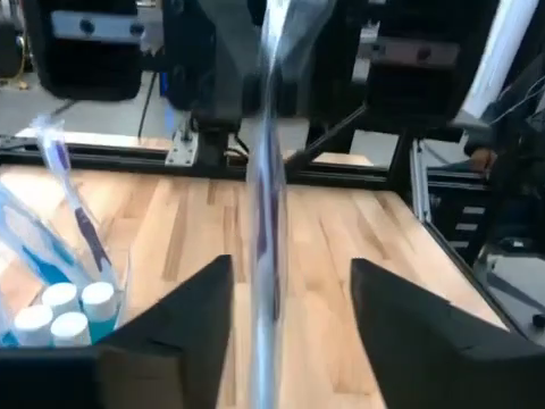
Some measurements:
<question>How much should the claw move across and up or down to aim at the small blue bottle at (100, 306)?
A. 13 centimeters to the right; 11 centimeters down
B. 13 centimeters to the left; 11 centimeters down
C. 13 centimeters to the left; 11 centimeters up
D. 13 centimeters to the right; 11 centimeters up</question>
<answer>B</answer>
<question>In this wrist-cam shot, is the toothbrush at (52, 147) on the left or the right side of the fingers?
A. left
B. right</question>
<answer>A</answer>
